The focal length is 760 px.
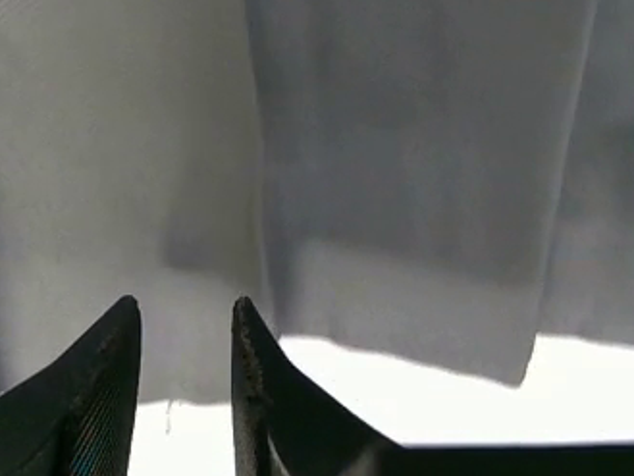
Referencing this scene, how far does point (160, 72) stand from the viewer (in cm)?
12.7

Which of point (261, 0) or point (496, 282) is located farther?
point (496, 282)

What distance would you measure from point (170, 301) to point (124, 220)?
0.027 meters

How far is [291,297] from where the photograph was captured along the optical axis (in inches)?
6.83

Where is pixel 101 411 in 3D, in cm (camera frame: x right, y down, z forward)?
(-3.0, 2.4, 10.2)

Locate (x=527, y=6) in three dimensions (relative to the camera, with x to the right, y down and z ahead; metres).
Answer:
(0.033, -0.037, 0.125)

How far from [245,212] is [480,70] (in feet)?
0.168

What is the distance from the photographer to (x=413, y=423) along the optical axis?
0.221 meters

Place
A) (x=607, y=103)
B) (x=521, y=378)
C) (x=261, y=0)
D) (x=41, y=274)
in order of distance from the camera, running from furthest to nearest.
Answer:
1. (x=521, y=378)
2. (x=41, y=274)
3. (x=607, y=103)
4. (x=261, y=0)

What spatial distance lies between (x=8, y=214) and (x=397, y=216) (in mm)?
79

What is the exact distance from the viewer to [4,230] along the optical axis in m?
0.152

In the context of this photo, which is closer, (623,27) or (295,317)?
(623,27)

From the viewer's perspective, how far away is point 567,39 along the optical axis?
0.130 m

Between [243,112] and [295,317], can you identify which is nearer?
[243,112]

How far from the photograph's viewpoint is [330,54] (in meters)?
0.128

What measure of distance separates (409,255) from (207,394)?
7.9cm

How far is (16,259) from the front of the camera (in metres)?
0.158

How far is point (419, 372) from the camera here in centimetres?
20.0

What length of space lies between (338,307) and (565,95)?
6.8 cm

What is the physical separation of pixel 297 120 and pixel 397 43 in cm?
2.2

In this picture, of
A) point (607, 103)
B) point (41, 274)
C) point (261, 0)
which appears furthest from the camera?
point (41, 274)

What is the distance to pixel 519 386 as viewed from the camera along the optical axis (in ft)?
0.685

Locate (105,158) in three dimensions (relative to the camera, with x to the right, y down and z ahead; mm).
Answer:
(-40, -15, 140)
